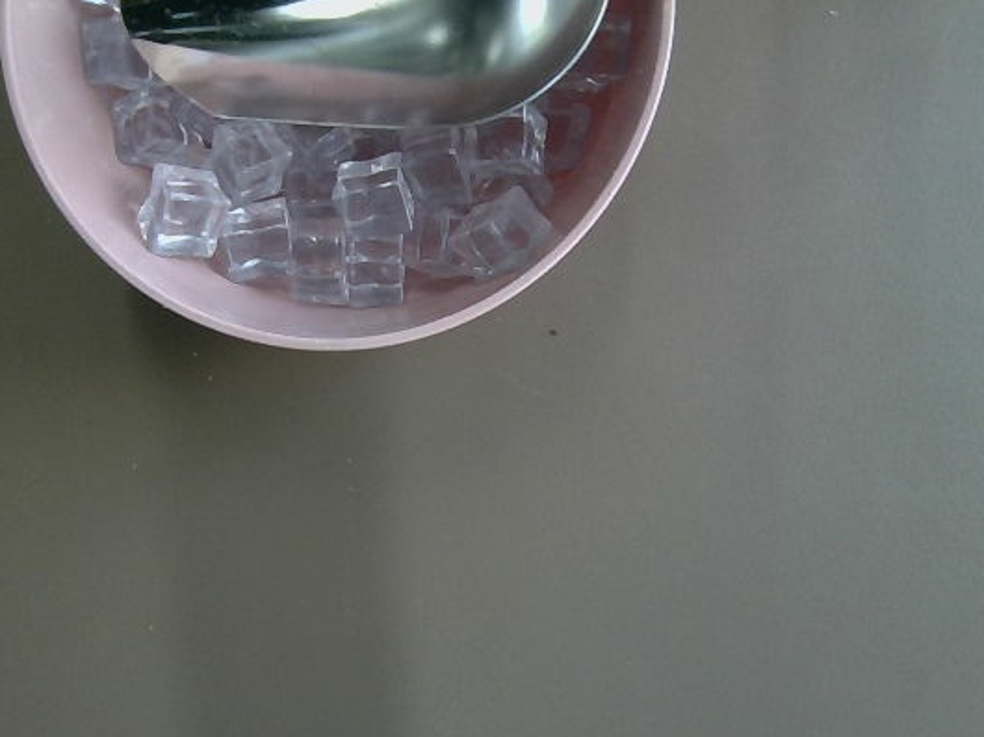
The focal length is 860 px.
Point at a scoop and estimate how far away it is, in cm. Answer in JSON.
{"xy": [379, 39], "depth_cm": 24.8}
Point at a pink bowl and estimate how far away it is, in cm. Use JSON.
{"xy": [60, 114], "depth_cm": 27.2}
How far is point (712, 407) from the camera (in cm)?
34.2
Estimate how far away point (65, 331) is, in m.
0.356
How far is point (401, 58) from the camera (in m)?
0.250
